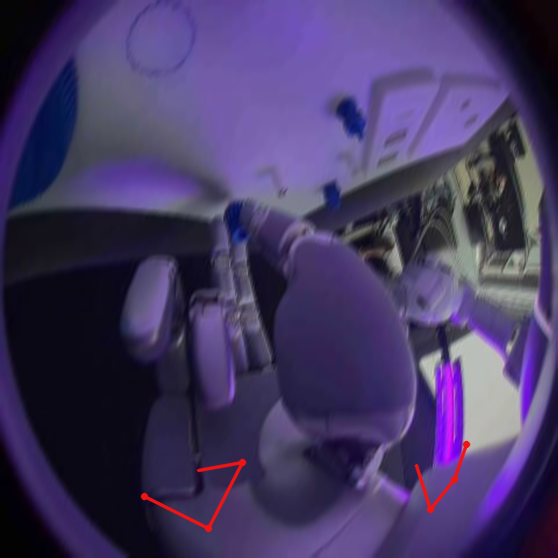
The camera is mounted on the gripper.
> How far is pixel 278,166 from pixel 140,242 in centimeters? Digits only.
14.9
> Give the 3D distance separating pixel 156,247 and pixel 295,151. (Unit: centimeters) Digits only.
17.0
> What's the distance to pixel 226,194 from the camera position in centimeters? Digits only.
12.1
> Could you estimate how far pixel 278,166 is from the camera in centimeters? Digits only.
11.4
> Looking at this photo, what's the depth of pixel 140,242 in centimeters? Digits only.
12.5
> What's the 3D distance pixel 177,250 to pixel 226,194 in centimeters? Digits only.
11.7
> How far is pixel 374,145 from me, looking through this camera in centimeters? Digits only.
10.3
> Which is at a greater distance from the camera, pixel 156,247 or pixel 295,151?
pixel 156,247
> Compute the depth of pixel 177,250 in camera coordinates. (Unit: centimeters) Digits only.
18.9
